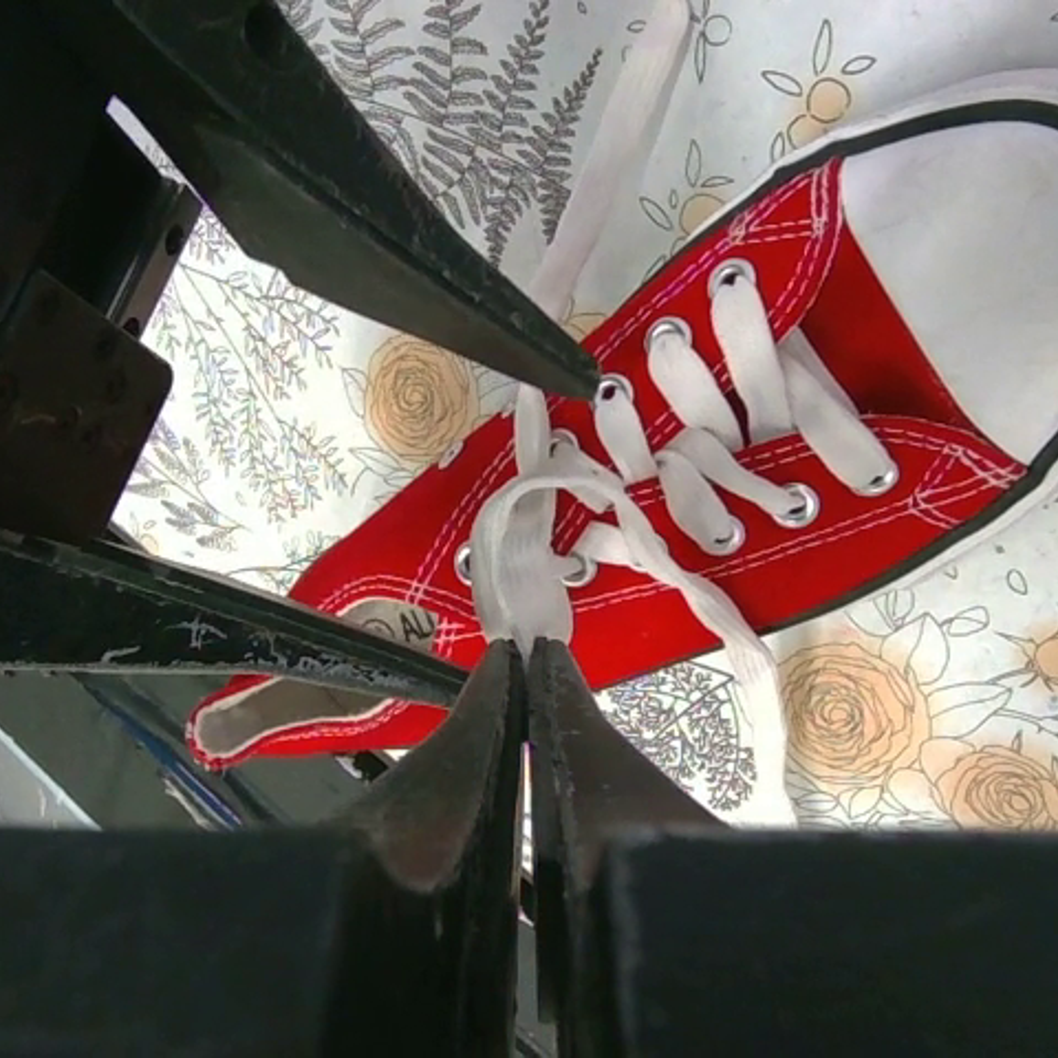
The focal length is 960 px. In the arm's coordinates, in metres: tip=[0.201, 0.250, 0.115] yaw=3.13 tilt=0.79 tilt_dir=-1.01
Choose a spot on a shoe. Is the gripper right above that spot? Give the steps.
Shoe: pixel (898, 340)
Where the gripper would land: (669, 568)
Error right in the picture ≈ 0.040 m
Error up in the picture ≈ 0.047 m
Picture right, in the arm's axes = (cos(yaw), sin(yaw)) = (cos(3.13), sin(3.13)) = (-1.000, 0.012)
Picture up, in the arm's axes = (-sin(yaw), cos(yaw)) = (-0.012, -1.000)
Move = error right * picture right + error up * picture up = 0.040 * (-1.000, 0.012) + 0.047 * (-0.012, -1.000) = (-0.041, -0.047) m
Target = tip + move = (0.201, 0.250) + (-0.041, -0.047) = (0.160, 0.203) m
Distance to move = sqrt((-0.041)^2 + (-0.047)^2) = 0.062 m
Lined up (within 0.02 m)? 0.062 >= 0.02, so no
